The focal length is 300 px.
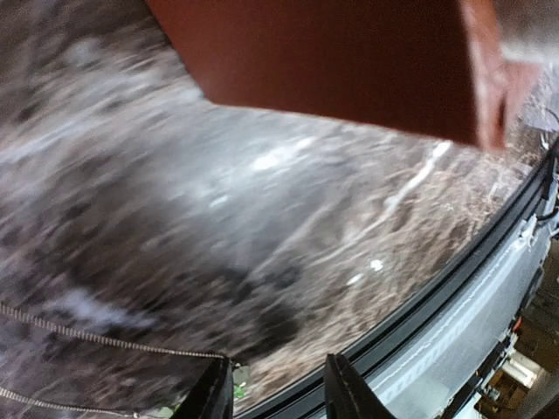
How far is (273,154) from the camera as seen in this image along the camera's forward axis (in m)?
0.075

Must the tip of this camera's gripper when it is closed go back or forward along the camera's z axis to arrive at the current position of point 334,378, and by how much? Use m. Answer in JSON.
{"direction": "back", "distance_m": 0.018}

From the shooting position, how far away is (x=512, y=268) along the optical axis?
0.892 ft

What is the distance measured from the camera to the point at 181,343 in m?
0.081

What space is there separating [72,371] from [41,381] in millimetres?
12

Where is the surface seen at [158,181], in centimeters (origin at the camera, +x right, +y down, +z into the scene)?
(-2.5, -0.7, 6.3)

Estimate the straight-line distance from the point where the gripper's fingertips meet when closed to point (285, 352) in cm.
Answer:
1.5

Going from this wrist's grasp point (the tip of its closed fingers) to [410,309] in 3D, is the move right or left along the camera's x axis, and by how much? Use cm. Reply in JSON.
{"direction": "right", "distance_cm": 7.5}

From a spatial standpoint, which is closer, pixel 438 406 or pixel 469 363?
pixel 469 363

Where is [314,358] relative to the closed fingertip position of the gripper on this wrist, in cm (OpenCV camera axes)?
(1.6, 1.0, 2.6)

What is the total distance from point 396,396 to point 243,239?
0.221 metres

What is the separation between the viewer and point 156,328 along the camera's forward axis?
0.076m

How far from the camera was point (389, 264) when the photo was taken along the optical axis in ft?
0.391

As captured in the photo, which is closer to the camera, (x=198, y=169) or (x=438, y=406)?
(x=198, y=169)

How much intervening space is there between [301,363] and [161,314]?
0.069 m

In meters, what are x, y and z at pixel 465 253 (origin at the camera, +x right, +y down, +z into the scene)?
(0.128, 0.028, 0.167)

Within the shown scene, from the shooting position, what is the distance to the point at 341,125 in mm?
82

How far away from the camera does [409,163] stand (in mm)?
104

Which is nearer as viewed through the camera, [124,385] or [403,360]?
[124,385]

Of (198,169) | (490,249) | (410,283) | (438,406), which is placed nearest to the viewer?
(198,169)

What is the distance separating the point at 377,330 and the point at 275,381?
5.9 cm

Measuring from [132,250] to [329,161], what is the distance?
5.8 cm

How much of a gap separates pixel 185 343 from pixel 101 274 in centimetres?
3.5

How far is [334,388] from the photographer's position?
72 mm

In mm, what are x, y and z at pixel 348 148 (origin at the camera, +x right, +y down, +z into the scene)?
(23, -18, 86)

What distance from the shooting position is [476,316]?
244mm

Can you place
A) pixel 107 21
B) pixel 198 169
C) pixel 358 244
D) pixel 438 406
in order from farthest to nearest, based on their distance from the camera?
pixel 438 406 → pixel 358 244 → pixel 198 169 → pixel 107 21
